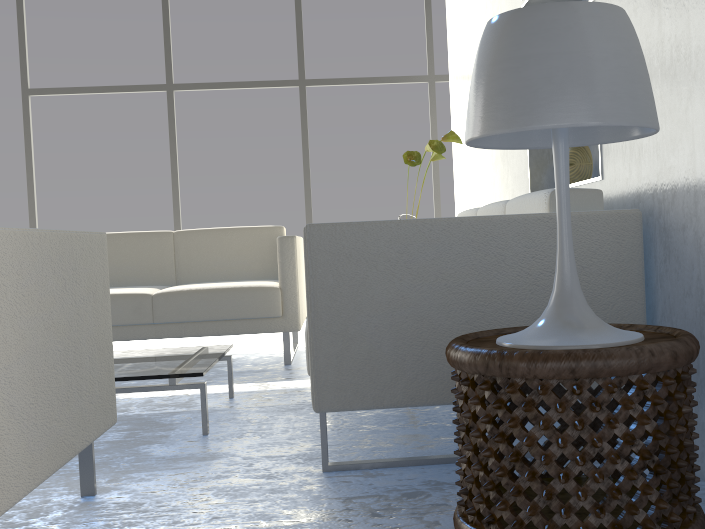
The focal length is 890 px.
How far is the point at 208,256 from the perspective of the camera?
464cm

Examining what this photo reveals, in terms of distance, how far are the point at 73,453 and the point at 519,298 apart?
1.02 metres

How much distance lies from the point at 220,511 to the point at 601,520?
818 mm

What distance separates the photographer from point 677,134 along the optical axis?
190 cm

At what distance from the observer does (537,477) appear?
4.67 feet

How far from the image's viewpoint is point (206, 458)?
7.67 ft

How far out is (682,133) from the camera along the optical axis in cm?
187

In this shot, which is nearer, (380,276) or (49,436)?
(49,436)

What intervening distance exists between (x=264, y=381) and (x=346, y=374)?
5.29 feet

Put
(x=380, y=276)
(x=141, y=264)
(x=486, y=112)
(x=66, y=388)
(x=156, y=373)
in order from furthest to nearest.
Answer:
(x=141, y=264) > (x=156, y=373) > (x=380, y=276) > (x=66, y=388) > (x=486, y=112)

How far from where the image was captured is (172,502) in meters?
1.95

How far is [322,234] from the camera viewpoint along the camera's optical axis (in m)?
2.05

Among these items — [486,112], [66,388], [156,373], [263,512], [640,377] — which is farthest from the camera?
[156,373]

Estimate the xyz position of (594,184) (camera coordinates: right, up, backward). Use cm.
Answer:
(70, 23, -254)

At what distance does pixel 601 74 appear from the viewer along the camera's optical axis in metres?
1.43

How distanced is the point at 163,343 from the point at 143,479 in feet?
10.7

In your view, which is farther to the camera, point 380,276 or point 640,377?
point 380,276

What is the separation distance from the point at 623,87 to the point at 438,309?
78cm

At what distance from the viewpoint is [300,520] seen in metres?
1.76

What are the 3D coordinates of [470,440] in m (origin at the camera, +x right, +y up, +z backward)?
(0.21, -0.31, -1.54)

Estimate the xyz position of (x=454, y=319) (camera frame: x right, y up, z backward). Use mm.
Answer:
(239, -128, -2060)

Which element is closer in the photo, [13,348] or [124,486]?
[13,348]

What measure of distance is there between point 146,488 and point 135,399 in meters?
1.32
